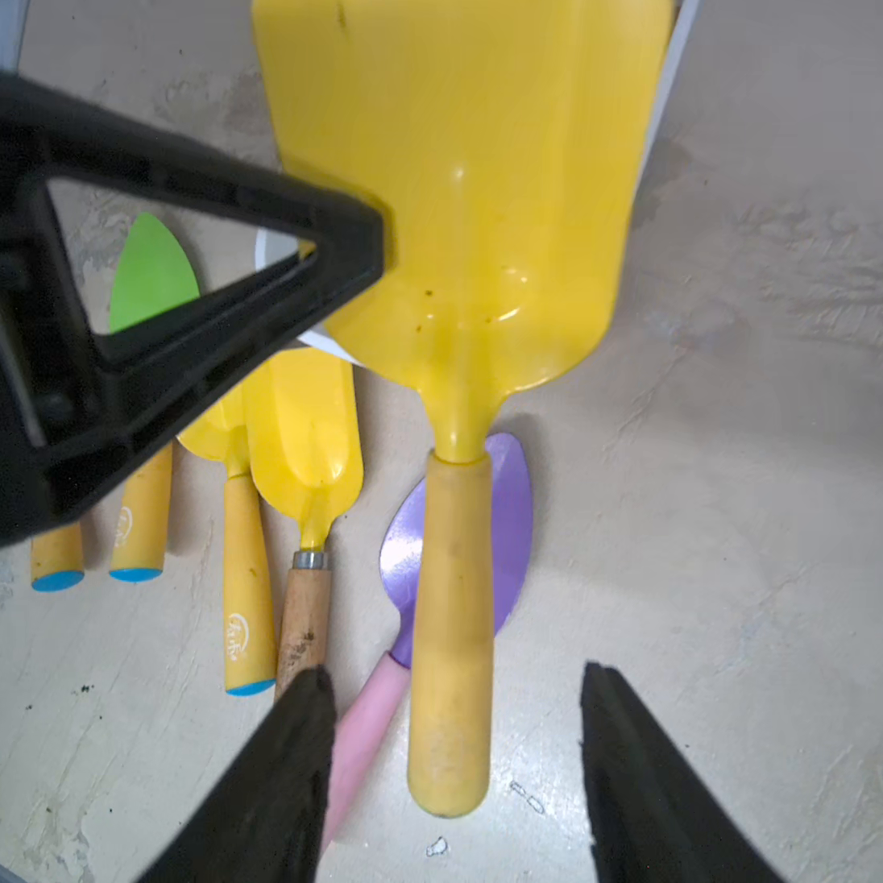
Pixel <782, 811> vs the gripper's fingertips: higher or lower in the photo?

Lower

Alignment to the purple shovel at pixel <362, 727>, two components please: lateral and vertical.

Left: 4.3cm and down: 15.7cm

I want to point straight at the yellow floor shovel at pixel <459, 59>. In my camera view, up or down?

Up

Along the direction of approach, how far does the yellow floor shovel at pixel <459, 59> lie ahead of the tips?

6.4cm

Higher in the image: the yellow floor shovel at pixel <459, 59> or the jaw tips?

The yellow floor shovel at pixel <459, 59>

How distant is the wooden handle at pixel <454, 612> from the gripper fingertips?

3.8cm

